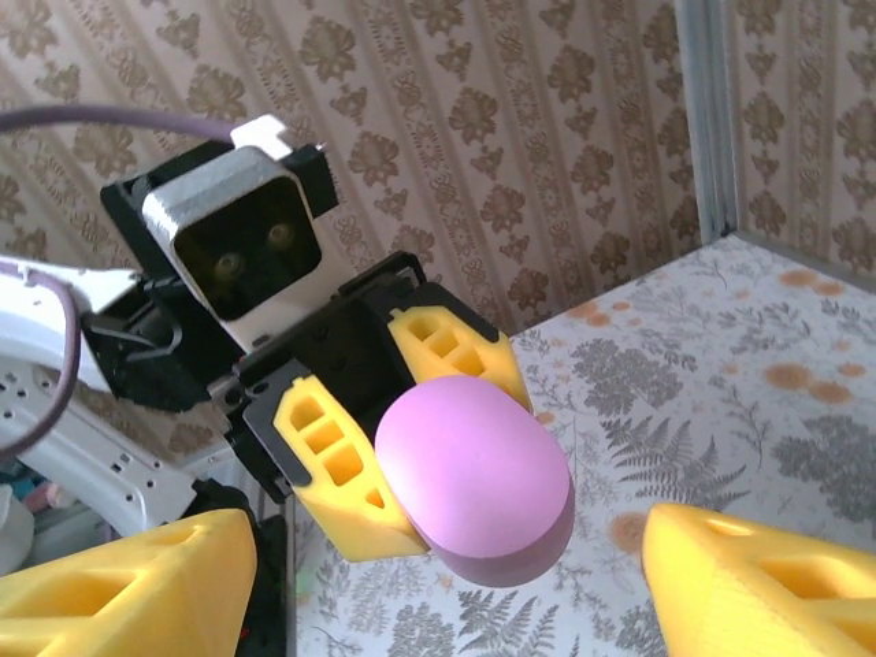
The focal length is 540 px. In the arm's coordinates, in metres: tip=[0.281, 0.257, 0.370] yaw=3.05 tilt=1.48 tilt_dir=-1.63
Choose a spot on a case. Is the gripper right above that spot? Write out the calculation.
Case: at (472, 479)
Going straight down, the gripper lands: below the image
Gap right in the image ≈ 0.001 m
Gap up in the image ≈ 0.027 m
Image right, in the arm's axes = (cos(yaw), sin(yaw)) = (cos(3.05), sin(3.05)) = (-0.996, 0.091)
Image up, in the arm's axes = (-sin(yaw), cos(yaw)) = (-0.091, -0.996)
Move = gap right × image right + gap up × image up = 0.001 × (-0.996, 0.091) + 0.027 × (-0.091, -0.996) = (-0.003, -0.027) m
Target = tip + move = (0.281, 0.257) + (-0.003, -0.027) = (0.278, 0.230) m
Distance to move = √((-0.003)² + (-0.027)²) = 0.027 m
Lined up (within 0.02 m)? 0.027 ≥ 0.02, so no
